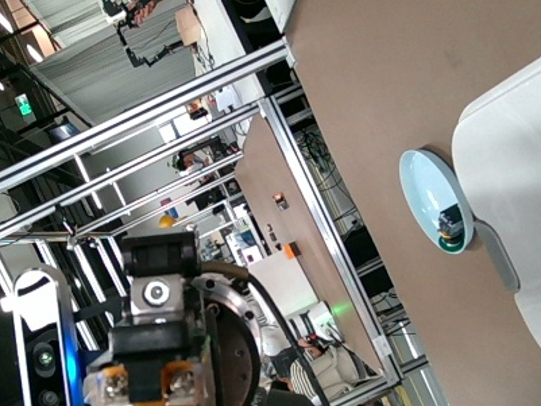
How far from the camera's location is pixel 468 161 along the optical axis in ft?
1.394

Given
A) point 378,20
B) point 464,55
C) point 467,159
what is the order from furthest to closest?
point 378,20, point 464,55, point 467,159

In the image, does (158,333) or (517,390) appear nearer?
(158,333)

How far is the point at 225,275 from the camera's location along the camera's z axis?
0.932 ft

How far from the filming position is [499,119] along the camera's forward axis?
367 millimetres

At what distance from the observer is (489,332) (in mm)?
927

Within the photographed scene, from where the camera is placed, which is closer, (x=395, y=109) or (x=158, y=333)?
(x=158, y=333)

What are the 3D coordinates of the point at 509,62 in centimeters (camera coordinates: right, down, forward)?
(24.9, -14.6, 58.3)

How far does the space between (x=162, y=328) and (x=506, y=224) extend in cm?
30.9

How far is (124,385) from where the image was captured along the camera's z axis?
0.596 ft

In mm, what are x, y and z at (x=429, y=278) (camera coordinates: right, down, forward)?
(323, 156, 1089)

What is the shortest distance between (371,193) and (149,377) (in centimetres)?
107.8

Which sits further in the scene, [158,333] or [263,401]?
[263,401]

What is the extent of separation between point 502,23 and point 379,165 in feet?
1.722

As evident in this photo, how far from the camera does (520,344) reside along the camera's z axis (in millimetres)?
835

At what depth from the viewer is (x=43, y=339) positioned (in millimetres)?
265

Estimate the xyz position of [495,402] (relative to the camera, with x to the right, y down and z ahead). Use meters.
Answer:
(0.442, 0.394, 1.035)

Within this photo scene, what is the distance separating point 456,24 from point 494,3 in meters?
0.075

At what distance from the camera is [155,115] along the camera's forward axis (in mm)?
1399

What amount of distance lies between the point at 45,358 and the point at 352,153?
1.025 metres

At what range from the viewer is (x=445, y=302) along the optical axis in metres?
1.067

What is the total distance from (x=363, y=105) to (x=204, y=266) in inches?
31.84

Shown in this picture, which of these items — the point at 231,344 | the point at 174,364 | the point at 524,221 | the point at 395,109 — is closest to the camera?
the point at 174,364
